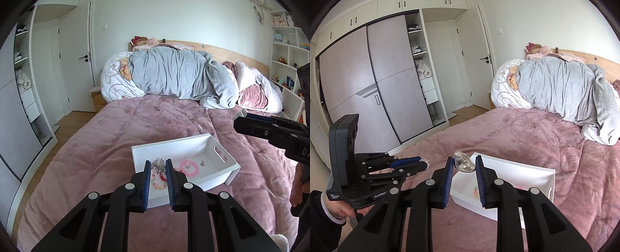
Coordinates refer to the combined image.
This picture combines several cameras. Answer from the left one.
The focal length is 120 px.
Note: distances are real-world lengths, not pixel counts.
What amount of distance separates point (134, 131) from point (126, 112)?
0.19 metres

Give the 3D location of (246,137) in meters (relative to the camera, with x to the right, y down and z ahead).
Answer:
(0.476, 0.017, 0.497)

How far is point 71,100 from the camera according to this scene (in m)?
1.86

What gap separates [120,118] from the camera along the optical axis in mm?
636

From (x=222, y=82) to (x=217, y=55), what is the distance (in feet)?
2.50

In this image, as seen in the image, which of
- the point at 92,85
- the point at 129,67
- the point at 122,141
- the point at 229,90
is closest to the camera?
the point at 122,141

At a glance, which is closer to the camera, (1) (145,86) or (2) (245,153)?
(2) (245,153)

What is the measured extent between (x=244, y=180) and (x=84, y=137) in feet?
2.19

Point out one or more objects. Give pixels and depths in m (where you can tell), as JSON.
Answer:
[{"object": "small earring", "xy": [202, 163], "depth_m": 0.419}, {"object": "red bead bracelet", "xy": [162, 177]}, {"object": "grey duvet", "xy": [182, 78], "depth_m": 0.795}, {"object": "pink bead bracelet", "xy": [188, 168]}, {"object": "white box", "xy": [230, 161], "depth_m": 0.316}, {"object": "pink bedspread", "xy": [116, 147], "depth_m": 0.463}]

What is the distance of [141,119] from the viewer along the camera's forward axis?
645 mm

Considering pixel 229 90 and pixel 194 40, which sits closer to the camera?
pixel 229 90

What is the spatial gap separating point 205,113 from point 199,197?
2.455 feet

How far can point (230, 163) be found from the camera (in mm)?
315

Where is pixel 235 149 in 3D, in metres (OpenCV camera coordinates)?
(0.352, 0.069, 0.440)

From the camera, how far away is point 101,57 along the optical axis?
1.31m

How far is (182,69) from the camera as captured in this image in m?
0.77

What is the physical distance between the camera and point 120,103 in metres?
0.79

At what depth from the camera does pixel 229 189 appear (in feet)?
1.02
